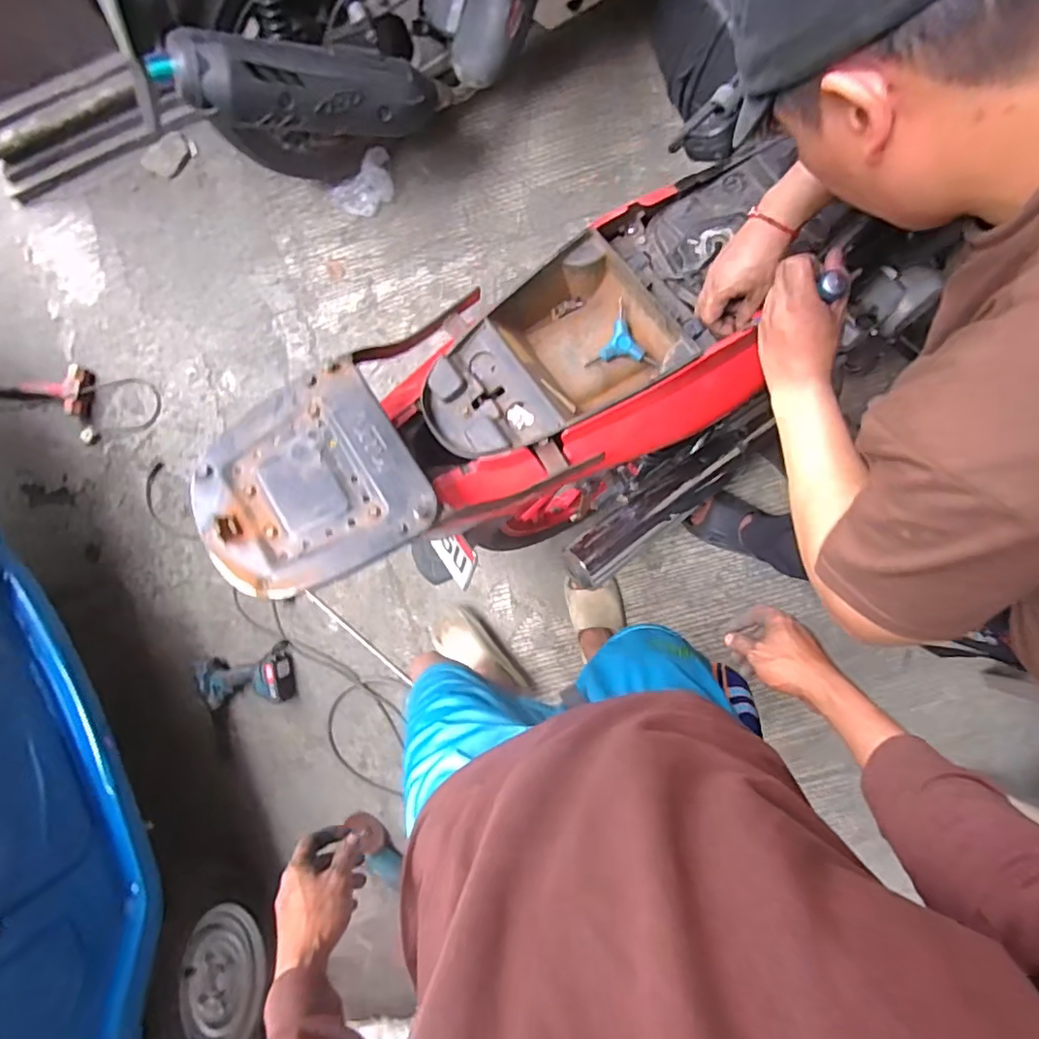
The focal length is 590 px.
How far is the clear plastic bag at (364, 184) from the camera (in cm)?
145.8
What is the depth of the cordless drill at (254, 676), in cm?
143.5
